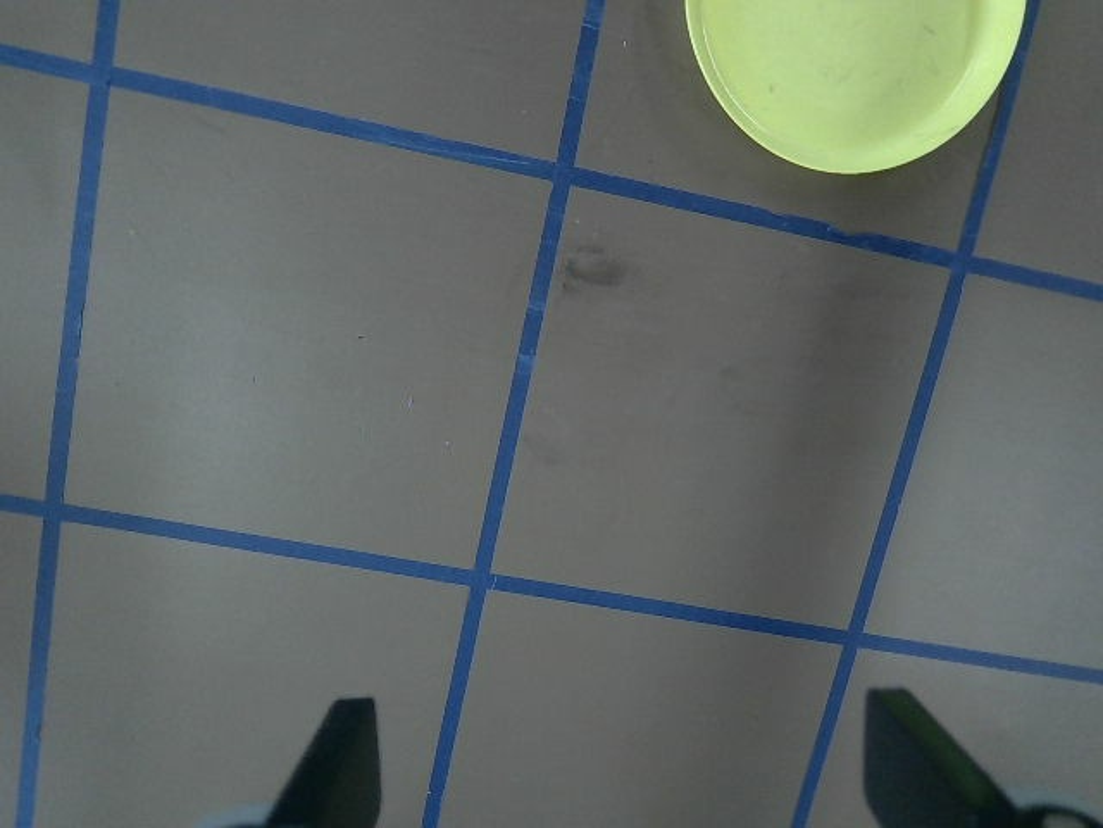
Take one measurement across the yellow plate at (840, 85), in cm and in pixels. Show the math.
Actual span ≈ 15.6 cm
Opposite edges: (710, 86), (995, 86)
Apparent span = 995 − 710 = 285 px
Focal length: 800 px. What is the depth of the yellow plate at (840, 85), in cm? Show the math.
Distance from the camera = focal length × actual span ÷ apparent span = 800 × 15.6 ÷ 285 = 43.8 cm
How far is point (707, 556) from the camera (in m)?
0.486
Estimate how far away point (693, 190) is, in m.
0.442
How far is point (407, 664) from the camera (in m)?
0.484
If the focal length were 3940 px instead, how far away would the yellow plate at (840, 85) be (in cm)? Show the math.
Distance from the camera = focal length × actual span ÷ apparent span = 3940 × 15.6 ÷ 285 = 215.7 cm
